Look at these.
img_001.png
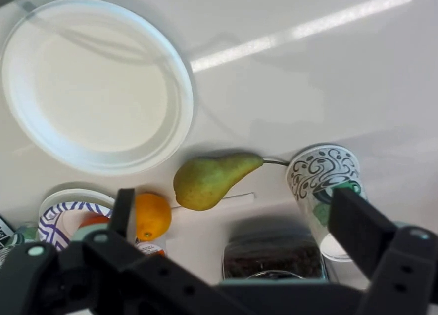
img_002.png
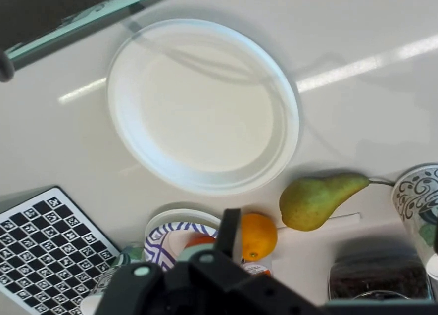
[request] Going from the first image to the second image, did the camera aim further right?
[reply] no
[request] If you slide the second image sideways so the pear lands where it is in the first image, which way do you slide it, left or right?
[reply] left
